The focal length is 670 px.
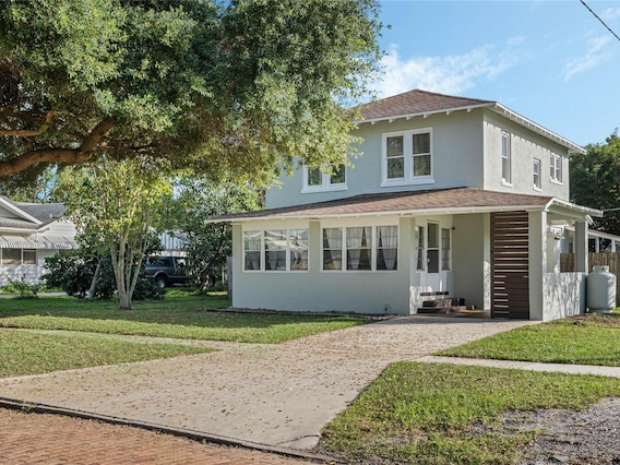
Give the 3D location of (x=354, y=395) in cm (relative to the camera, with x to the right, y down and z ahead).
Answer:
(56, 208, 846)

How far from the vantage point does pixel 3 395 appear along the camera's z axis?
888cm

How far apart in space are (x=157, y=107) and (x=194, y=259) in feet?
70.6

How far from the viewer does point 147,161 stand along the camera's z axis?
1660 centimetres

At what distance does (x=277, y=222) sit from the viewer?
2146cm

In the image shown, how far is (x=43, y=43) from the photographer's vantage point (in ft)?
33.9

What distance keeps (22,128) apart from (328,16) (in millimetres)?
7282

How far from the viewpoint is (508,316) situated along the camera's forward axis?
17.7m

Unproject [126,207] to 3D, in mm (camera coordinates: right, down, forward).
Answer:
(-5882, -785, 21340)

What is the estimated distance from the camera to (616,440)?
615 centimetres

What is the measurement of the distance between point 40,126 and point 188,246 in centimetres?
1998

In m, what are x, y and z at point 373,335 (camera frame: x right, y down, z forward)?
(1.40, 2.26, 14.54)

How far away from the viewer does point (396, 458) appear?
5.86m

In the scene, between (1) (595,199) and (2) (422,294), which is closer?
(2) (422,294)

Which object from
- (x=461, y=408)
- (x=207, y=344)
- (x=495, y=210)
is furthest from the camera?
(x=495, y=210)

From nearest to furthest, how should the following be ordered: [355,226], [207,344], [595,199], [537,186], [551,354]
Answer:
1. [551,354]
2. [207,344]
3. [355,226]
4. [537,186]
5. [595,199]

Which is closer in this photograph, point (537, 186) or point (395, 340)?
point (395, 340)

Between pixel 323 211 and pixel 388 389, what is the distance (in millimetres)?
11797

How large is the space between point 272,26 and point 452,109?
918 centimetres

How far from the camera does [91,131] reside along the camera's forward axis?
14.1 metres

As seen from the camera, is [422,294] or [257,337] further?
[422,294]

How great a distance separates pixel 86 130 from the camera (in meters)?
14.2

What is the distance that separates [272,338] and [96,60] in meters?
6.56
